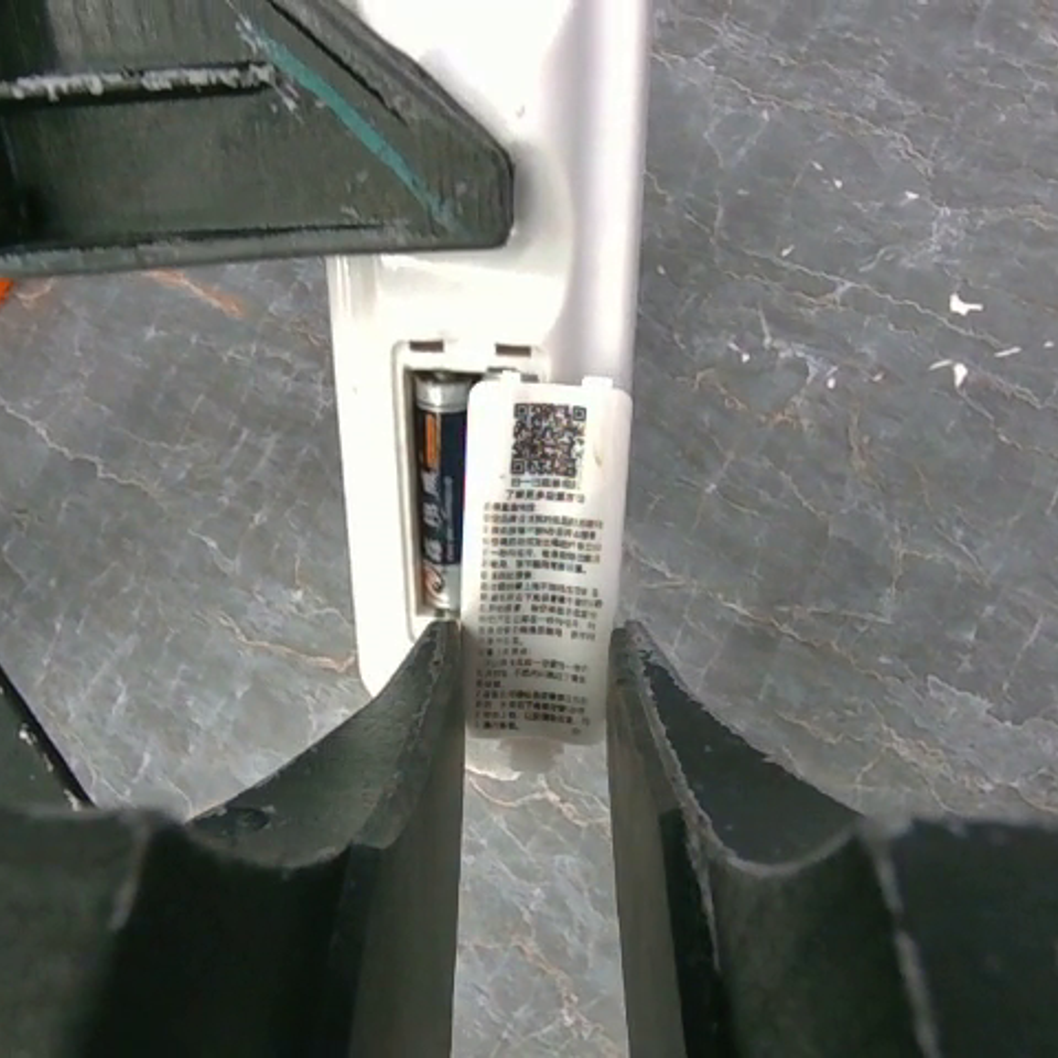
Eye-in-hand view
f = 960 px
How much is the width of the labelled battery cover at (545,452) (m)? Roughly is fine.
0.02 m.
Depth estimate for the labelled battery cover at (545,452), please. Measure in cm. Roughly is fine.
14 cm.
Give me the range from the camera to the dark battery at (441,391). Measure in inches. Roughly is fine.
6 in.
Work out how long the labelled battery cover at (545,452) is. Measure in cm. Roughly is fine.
5 cm.
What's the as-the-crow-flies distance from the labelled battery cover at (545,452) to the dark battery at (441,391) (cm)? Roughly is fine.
2 cm.
